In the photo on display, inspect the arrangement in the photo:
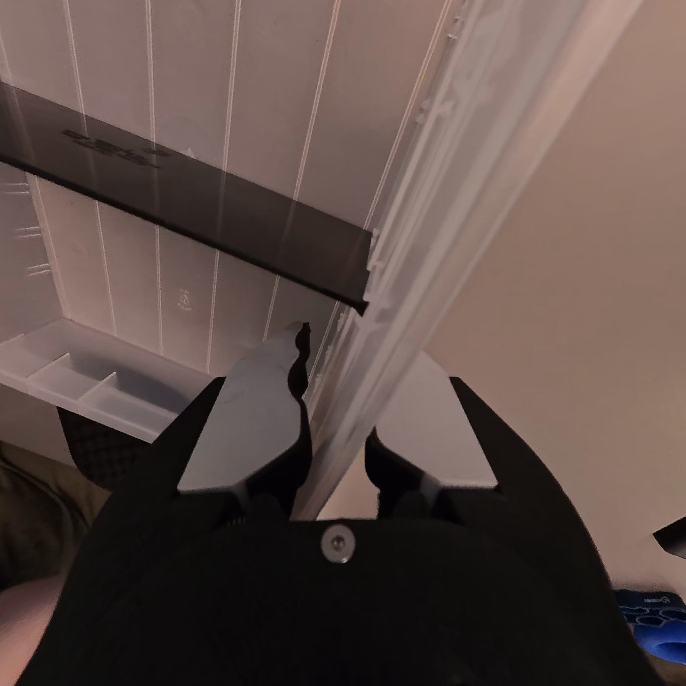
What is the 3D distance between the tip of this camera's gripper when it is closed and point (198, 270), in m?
0.089

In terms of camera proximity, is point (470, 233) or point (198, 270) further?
point (198, 270)

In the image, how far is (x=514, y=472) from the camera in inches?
2.59

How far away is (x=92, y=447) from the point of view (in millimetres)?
258

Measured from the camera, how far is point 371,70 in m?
0.104

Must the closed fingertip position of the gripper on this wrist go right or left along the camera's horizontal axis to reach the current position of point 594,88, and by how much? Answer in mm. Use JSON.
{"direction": "right", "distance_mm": 85}

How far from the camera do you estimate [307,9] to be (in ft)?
0.326

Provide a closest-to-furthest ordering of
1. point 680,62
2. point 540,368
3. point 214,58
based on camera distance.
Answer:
point 680,62
point 214,58
point 540,368

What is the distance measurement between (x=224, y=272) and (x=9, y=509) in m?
0.451

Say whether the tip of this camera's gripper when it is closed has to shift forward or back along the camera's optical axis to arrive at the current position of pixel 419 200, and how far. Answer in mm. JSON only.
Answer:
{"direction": "back", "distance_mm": 76}

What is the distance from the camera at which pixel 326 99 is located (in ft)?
0.364

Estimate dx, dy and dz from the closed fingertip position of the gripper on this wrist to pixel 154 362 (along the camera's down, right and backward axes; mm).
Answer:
(21, -132, -59)

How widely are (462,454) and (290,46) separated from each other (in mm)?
148

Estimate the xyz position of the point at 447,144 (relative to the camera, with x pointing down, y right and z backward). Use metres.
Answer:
(-0.043, 0.023, -0.062)

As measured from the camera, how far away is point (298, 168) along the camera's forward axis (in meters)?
0.125

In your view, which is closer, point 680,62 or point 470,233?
point 470,233

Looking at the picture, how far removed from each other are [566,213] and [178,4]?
0.166m

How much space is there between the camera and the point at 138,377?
195 mm

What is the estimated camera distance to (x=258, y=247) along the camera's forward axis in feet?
0.272

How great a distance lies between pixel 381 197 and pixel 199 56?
8.8cm

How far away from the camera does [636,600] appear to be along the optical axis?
0.279m

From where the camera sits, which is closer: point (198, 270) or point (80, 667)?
point (80, 667)

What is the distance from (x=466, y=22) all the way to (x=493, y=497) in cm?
13.4

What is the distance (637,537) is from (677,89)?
0.866 ft

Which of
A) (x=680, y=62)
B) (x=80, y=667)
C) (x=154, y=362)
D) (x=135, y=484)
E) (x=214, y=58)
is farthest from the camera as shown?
(x=154, y=362)

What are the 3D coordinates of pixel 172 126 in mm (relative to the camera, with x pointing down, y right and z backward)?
(-95, -75, -127)

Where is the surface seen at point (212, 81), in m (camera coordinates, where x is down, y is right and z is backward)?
(-0.105, -0.052, -0.115)
